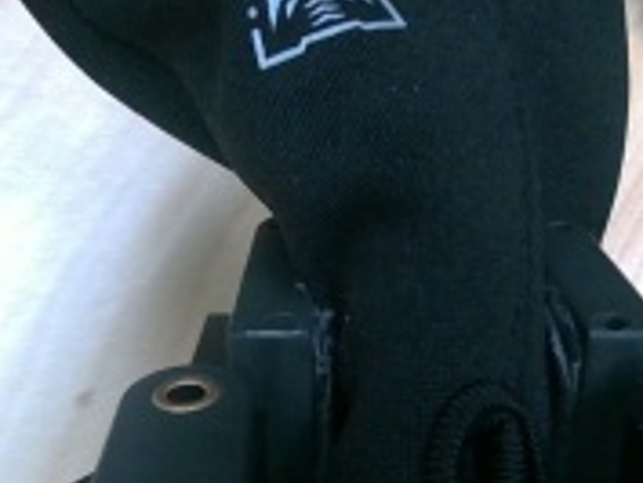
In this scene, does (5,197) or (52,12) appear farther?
(5,197)

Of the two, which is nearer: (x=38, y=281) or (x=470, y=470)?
(x=470, y=470)

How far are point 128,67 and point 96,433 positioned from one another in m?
0.104

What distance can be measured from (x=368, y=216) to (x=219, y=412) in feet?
0.094

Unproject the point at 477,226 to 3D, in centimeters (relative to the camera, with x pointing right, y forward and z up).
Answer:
(1.7, 8.7, 0.2)

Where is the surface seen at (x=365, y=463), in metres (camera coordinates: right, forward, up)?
(0.005, 0.079, -0.023)

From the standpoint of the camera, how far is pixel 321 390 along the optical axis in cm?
8.4

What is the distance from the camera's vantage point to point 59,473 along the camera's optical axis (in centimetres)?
17.7

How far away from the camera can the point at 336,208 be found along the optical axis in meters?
0.089

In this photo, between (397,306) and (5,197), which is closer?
(397,306)

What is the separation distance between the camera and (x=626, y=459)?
80 mm

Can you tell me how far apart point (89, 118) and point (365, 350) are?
0.491 ft

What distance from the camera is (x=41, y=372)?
0.605 ft

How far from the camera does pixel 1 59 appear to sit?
21.5cm

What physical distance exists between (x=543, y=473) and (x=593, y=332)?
0.016 metres

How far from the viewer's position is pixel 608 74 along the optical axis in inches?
4.83

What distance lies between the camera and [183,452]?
67mm
